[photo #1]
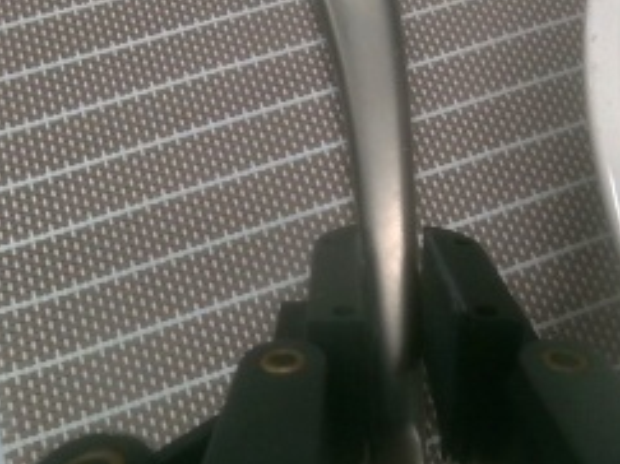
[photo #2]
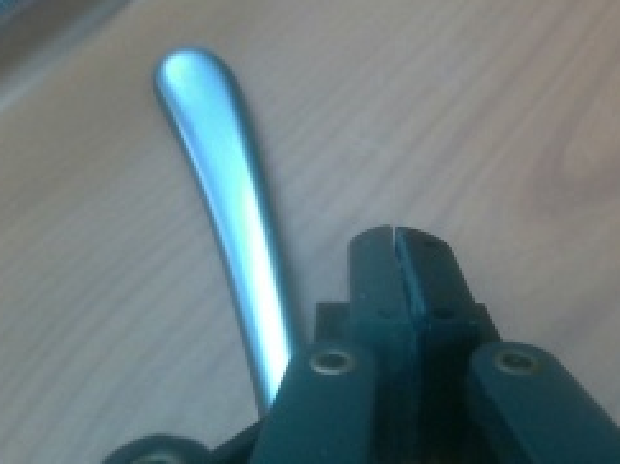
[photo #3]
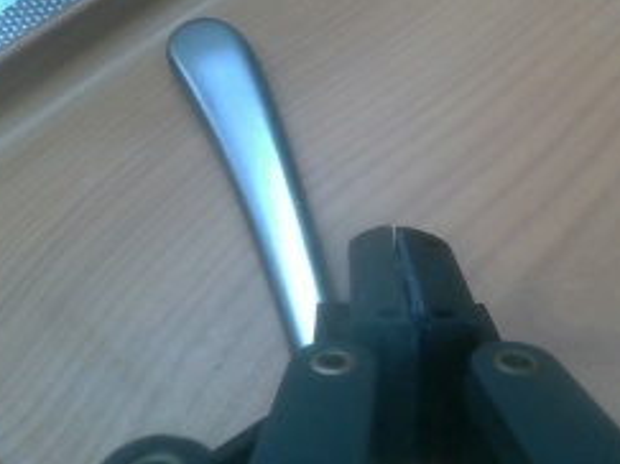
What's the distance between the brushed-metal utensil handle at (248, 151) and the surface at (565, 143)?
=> Approx. 72 millimeters.
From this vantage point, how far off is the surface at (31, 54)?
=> Approx. 125 millimeters.
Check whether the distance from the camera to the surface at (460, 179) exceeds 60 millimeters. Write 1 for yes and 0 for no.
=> 1
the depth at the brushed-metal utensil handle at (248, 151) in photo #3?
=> Approx. 121 millimeters.
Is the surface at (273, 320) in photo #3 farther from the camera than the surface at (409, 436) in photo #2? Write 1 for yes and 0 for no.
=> 1
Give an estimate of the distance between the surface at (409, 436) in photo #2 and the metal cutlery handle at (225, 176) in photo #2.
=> Approx. 71 millimeters.
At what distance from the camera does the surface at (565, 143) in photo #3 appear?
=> Approx. 124 millimeters.
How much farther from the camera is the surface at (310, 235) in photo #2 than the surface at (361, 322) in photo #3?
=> 45 millimeters.
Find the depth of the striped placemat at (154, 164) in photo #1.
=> Approx. 118 millimeters.
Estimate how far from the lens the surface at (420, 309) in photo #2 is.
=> Approx. 78 millimeters.
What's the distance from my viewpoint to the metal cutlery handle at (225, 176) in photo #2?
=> Approx. 125 millimeters.
